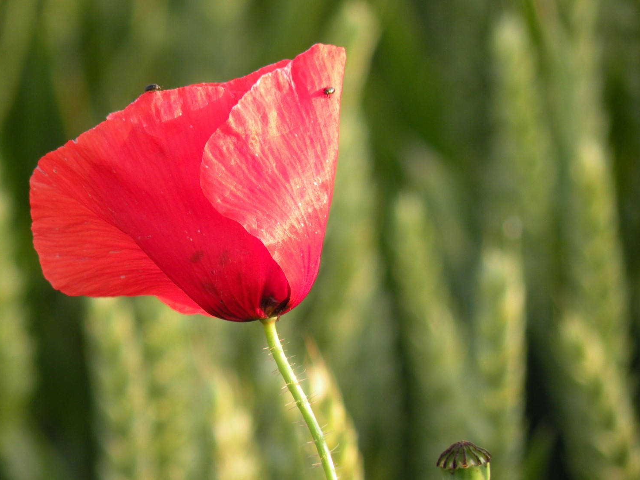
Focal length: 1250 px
> how far away is the red flower located at x=199, y=193 from the camera in this shot
1. 217mm
2. 128mm
3. 75mm
1.
> how far away is the green seed pod located at x=465, y=478 from the camera in this shot
1. 191mm
2. 95mm
1.
> how far away is the poppy petal located at x=282, y=161 from the camera in this shot
1. 215mm
2. 128mm
1.
> How broad is the red flower located at x=199, y=193?
1. 27mm
2. 56mm
3. 243mm
4. 116mm
2.
> Tell me how far it is between the poppy petal located at x=282, y=161 and the red flower located at x=199, y=193.
1. 30mm
2. 15mm
2.
